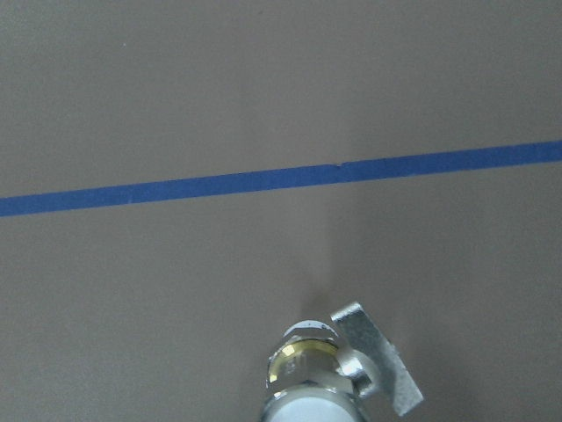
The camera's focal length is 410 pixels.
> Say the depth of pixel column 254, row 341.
about 22.0 cm
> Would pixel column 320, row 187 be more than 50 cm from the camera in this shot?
no
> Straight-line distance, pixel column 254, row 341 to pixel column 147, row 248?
about 7.6 cm
